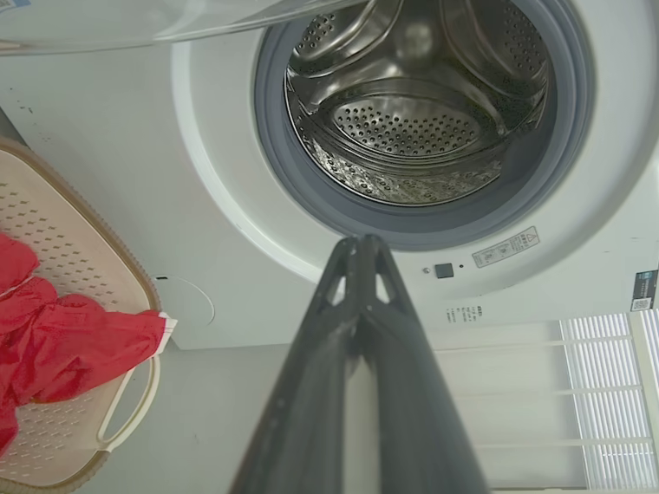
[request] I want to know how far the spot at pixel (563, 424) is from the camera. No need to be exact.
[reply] 213 cm.
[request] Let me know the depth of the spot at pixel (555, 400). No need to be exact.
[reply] 208 cm.
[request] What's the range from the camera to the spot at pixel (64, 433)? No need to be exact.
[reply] 46 cm.
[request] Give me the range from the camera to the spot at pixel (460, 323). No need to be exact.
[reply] 57 cm.
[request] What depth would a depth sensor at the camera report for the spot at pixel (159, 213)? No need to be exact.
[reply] 56 cm.
